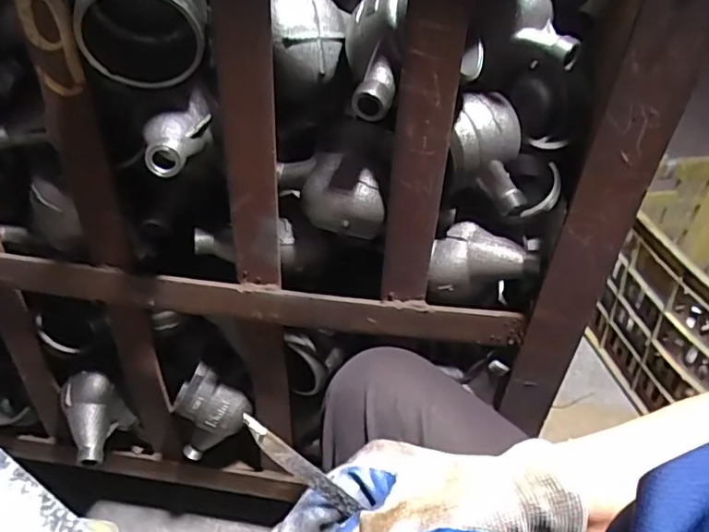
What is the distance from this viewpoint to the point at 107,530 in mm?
487

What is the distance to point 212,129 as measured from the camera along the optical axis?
431 mm

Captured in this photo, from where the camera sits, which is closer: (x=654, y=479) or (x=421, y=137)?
(x=654, y=479)

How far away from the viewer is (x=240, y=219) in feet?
1.570

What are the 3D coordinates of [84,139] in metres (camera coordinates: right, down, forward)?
(-0.215, -0.101, 0.461)

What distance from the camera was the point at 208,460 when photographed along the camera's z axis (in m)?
0.711

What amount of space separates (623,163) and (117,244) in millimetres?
428

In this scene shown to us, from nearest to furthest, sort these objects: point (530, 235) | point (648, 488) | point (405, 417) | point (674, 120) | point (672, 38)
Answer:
point (648, 488), point (672, 38), point (674, 120), point (405, 417), point (530, 235)

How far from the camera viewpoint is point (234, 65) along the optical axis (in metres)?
0.398

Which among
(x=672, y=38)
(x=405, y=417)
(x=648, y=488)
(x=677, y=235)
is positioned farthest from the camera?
(x=677, y=235)

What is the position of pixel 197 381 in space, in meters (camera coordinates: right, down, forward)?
(-0.176, 0.130, 0.643)

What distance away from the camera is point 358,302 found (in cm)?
51.1

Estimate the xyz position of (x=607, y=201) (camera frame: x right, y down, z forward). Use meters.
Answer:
(0.187, -0.047, 0.410)

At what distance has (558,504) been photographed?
29.5 centimetres

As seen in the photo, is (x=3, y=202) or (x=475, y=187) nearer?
(x=475, y=187)

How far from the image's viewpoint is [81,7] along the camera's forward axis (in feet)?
1.164

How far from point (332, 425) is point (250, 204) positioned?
0.200 m

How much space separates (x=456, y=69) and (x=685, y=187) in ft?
3.321

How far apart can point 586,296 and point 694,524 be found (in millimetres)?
273

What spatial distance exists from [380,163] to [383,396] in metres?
0.190

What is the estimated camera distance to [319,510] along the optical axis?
0.994 feet

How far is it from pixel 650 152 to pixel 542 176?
159 mm
